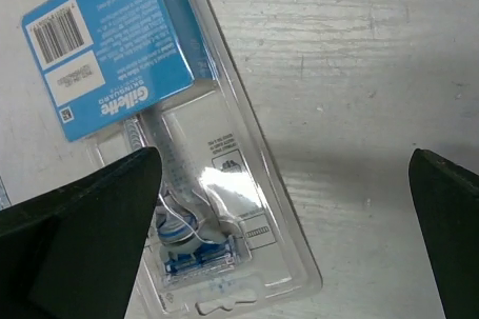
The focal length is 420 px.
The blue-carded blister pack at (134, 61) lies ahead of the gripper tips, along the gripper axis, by 0.059 m.
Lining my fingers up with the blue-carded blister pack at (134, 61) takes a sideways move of 0.069 m left.
